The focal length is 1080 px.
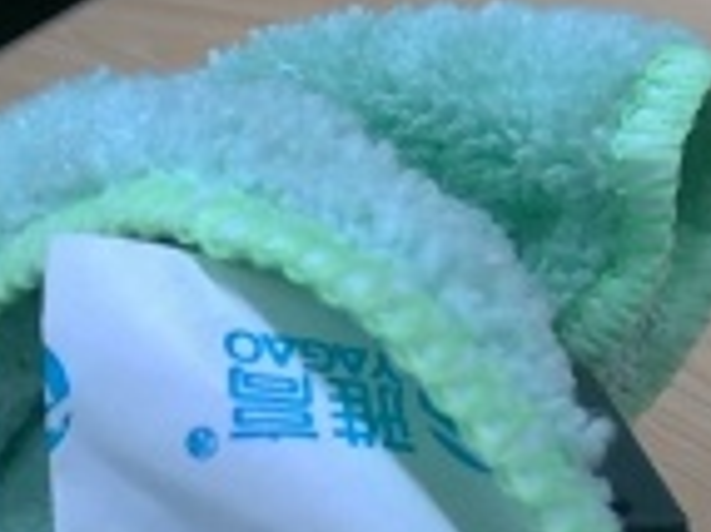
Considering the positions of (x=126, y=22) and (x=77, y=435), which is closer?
(x=77, y=435)

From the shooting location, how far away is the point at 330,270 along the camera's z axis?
7.3 cm

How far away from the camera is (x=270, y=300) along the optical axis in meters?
0.075

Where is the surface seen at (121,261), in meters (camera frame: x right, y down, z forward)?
(-0.016, 0.000, 0.075)

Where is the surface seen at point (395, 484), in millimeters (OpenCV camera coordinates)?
(3, 15, 72)

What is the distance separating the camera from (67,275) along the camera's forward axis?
7.5 centimetres

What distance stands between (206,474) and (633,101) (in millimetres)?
49

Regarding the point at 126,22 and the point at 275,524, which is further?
the point at 126,22

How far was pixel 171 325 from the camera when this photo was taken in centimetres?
7.4

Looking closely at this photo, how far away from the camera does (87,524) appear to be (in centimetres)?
7.5

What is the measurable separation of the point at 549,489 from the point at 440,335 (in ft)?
0.041

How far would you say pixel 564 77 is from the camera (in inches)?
3.75

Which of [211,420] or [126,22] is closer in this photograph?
[211,420]

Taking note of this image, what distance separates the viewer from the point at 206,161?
83mm

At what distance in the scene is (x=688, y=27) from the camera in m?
0.390
